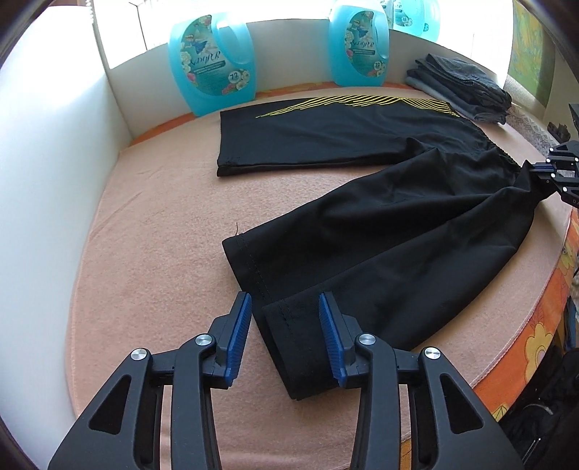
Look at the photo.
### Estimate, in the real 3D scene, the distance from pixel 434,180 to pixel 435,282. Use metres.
0.11 metres

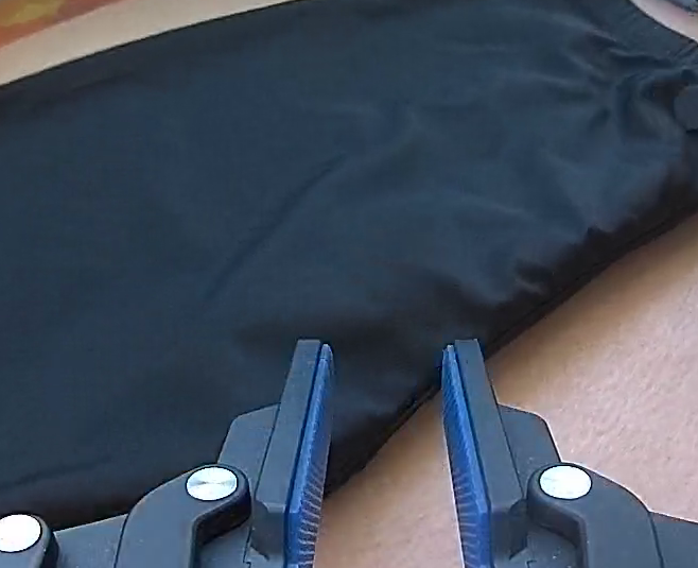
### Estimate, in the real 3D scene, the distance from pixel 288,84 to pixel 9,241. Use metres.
0.14 metres

